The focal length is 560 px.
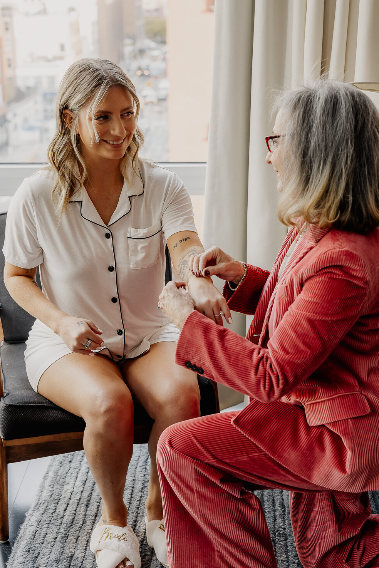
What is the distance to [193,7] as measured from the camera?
2444 millimetres

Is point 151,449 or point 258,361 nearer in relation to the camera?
point 258,361

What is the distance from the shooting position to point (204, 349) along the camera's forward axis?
4.14 feet

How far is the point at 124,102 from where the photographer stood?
1681 mm

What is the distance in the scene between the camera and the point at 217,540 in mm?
1413

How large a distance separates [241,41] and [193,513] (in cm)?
166

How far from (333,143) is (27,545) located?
1487mm

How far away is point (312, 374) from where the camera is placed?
1.34 meters

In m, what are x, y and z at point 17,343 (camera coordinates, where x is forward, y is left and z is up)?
(2.13, 0.66, -0.23)

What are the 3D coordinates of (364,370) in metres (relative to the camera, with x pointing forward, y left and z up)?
(1.31, -0.41, -0.20)

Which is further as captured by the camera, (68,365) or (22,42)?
(22,42)

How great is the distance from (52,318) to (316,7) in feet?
4.70

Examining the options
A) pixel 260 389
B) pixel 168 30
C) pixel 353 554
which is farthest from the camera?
pixel 168 30

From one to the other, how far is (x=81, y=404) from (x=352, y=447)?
75 centimetres

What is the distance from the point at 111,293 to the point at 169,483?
651 millimetres

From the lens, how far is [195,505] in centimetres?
140

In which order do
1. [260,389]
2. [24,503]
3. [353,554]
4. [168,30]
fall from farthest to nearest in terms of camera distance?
[168,30], [24,503], [353,554], [260,389]

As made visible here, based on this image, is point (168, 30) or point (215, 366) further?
point (168, 30)

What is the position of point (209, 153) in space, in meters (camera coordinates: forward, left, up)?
(2.25, -0.08, 0.53)

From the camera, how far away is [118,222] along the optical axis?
5.95 feet

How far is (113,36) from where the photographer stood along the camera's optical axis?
2.50 metres

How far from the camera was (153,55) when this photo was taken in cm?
252

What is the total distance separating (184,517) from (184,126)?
180cm
